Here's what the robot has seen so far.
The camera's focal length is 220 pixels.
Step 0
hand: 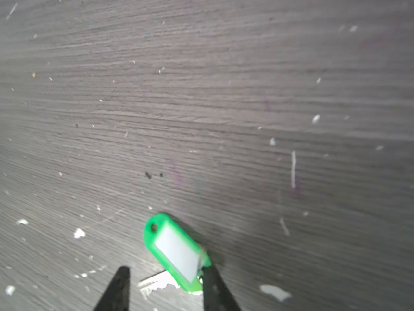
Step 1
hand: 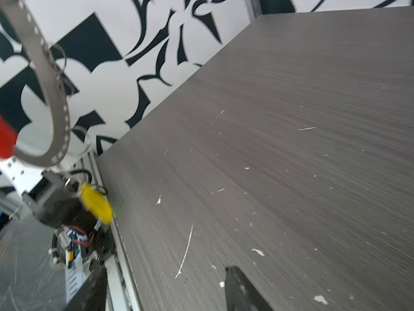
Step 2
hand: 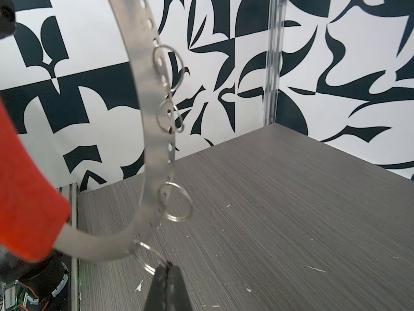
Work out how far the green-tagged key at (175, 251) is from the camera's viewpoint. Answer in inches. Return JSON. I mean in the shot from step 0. {"answer_in": 5.0}
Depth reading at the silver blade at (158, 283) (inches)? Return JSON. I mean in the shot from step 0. {"answer_in": 5.3}
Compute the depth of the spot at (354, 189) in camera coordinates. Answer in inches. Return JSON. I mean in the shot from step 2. {"answer_in": 21.6}
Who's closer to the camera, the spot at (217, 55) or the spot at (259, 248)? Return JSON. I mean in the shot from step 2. {"answer": "spot at (259, 248)"}
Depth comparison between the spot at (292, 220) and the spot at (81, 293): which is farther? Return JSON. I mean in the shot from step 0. {"answer": "spot at (81, 293)"}
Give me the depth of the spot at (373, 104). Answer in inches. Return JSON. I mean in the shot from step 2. {"answer_in": 24.3}
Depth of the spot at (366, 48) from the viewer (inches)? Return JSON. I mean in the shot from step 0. {"answer_in": 4.5}
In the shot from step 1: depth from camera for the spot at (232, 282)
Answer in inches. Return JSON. {"answer_in": 3.5}
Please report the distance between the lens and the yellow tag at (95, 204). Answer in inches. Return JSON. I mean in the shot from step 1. {"answer_in": 16.0}
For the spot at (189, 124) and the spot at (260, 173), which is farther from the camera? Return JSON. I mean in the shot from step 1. {"answer": "spot at (189, 124)"}
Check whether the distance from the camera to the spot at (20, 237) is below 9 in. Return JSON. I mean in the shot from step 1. {"answer": false}
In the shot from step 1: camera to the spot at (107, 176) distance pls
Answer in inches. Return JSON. {"answer_in": 21.6}
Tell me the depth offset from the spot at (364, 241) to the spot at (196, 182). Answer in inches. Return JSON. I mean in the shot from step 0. {"answer_in": 0.9}
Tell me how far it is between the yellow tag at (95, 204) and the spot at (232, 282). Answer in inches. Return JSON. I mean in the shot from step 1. {"answer_in": 15.7}
